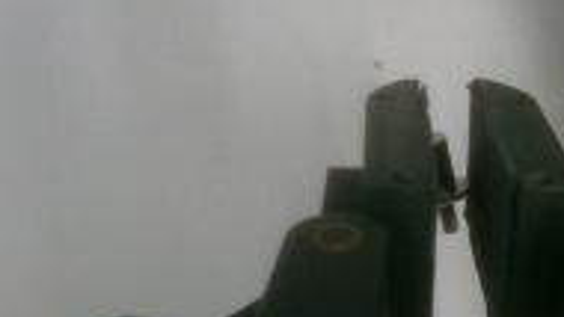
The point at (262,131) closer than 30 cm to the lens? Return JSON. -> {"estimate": true}
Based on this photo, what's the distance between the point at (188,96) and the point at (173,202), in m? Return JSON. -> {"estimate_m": 0.024}
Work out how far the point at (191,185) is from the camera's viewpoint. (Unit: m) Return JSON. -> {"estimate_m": 0.151}
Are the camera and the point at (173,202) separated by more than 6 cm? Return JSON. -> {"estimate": true}
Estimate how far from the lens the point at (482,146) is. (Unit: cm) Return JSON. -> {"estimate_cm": 8.8}
